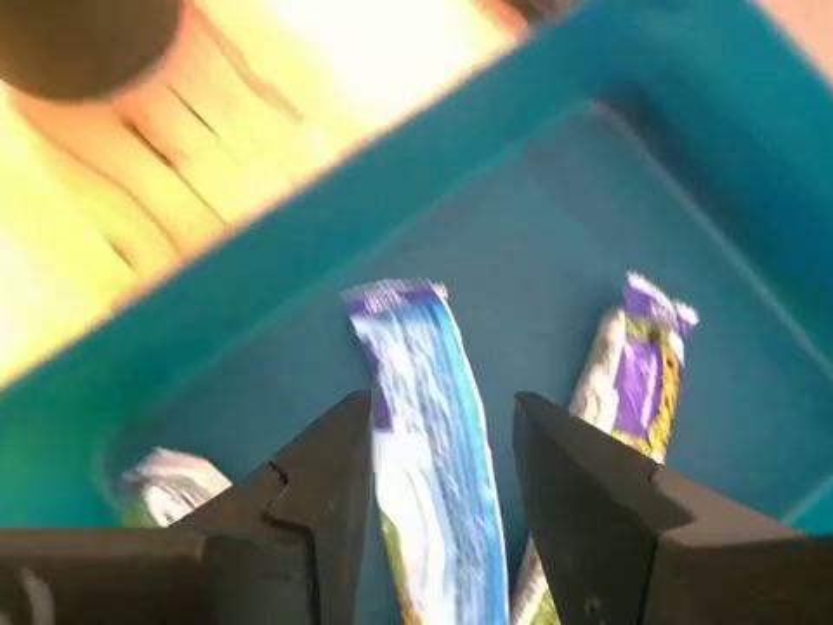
the blue plastic bin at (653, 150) left-right relation to gripper:
Right.
end effector to the blue plastic bin axial:
13.1 cm.
vertical error from the gripper's centerline to the blue plastic bin, wrist view:
Up 4.0 cm.
